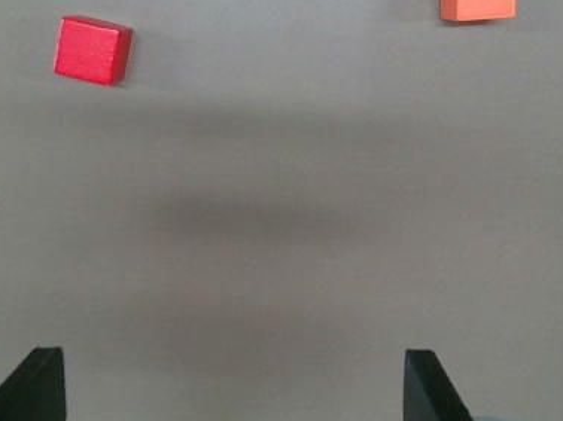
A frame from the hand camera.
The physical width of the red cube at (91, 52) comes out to 5.9 cm.
